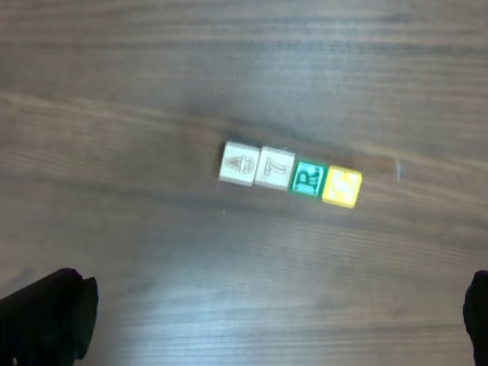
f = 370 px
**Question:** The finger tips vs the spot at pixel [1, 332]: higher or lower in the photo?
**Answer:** higher

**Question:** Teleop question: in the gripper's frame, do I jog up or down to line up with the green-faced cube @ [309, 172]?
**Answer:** down

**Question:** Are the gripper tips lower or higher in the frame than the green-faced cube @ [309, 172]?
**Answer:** lower

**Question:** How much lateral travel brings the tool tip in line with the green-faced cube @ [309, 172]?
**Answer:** 3.7 cm right

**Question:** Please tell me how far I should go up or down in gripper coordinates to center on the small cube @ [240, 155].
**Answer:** 6.2 cm down

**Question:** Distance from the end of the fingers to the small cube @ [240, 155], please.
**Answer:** 22.1 cm

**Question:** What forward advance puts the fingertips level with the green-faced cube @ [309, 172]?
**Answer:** 21.1 cm

